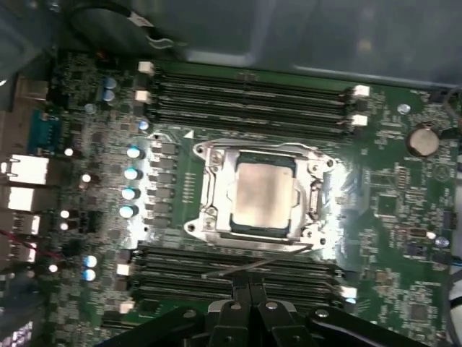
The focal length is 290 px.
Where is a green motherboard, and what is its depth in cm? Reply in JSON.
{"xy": [143, 133], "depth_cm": 20.5}
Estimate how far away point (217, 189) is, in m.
0.199
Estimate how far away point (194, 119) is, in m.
0.204
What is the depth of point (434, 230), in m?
0.207
